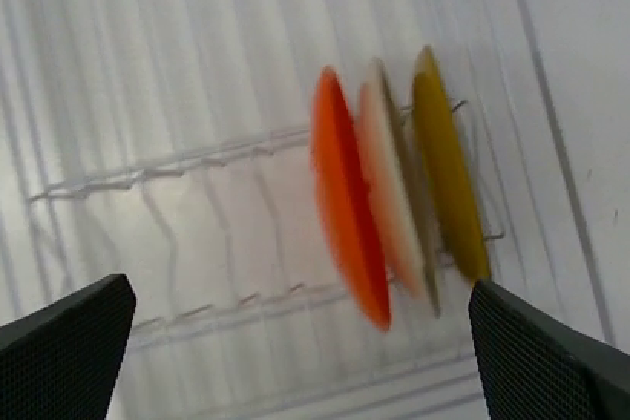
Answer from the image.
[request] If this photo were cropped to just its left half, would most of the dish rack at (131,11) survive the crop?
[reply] yes
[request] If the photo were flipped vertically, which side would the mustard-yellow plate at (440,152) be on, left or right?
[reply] right
